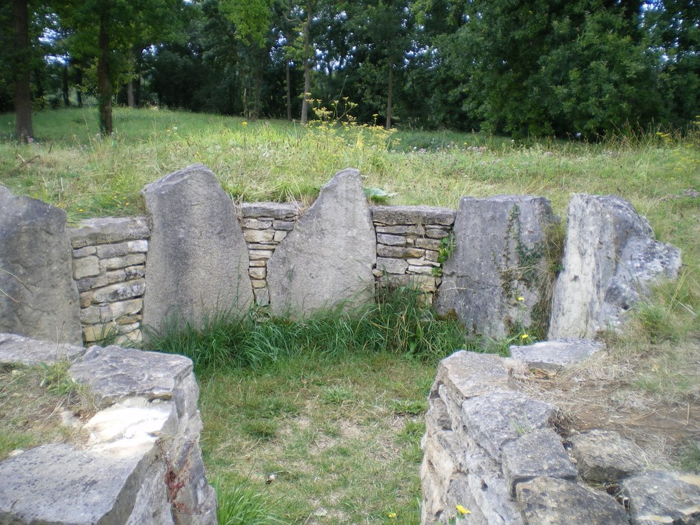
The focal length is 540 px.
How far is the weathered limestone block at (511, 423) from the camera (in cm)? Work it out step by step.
Opposite edges: (461, 411), (556, 411)
Actual span ≈ 37.3 cm
Span in the image = 556 − 461 = 95 px
Depth = focal length × actual span ÷ span in the image = 540 × 37.3 ÷ 95 = 212.0 cm
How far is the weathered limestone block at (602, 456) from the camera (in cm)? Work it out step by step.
Opposite edges: (572, 456), (645, 456)
Actual span ≈ 24.8 cm
Span in the image = 645 − 572 = 73 px
Depth = focal length × actual span ÷ span in the image = 540 × 24.8 ÷ 73 = 183.5 cm
